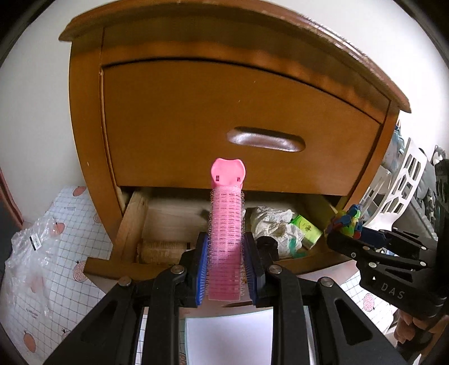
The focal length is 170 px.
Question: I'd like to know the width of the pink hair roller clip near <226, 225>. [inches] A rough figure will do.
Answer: about 1 in

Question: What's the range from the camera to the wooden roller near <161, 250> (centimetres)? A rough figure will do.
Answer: about 22 cm

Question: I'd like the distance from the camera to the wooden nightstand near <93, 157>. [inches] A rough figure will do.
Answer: about 6 in

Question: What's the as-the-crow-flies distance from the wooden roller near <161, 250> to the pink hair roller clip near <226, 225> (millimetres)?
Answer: about 143 mm

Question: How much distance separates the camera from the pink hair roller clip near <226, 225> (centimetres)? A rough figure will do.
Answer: about 12 cm

